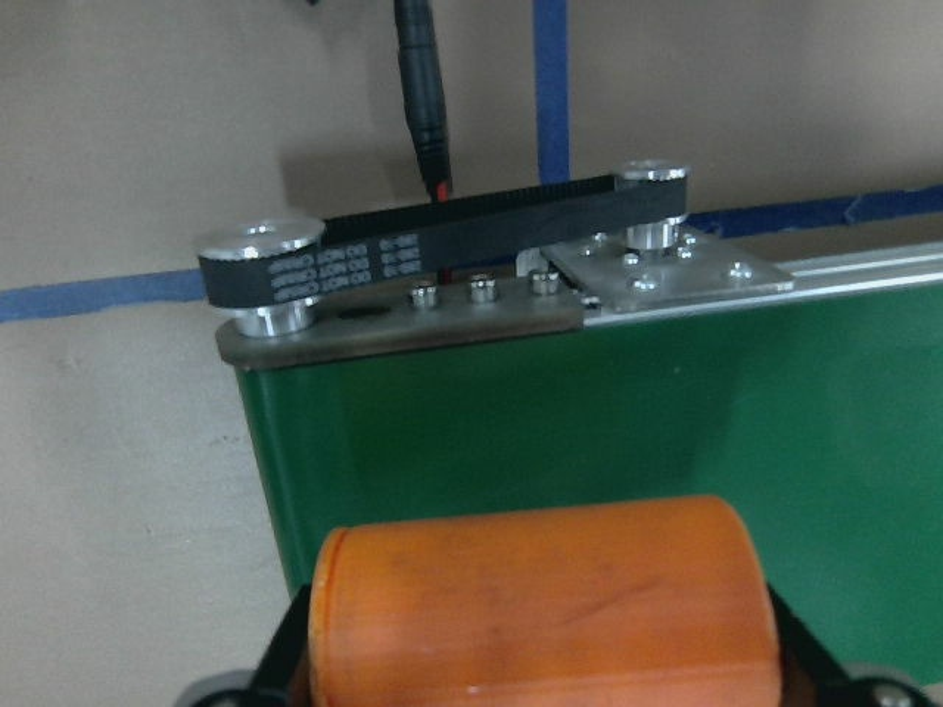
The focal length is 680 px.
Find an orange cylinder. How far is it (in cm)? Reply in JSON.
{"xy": [607, 604], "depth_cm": 12.1}
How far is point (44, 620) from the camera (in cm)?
24.9
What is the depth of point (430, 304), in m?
0.157
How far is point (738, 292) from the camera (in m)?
0.165
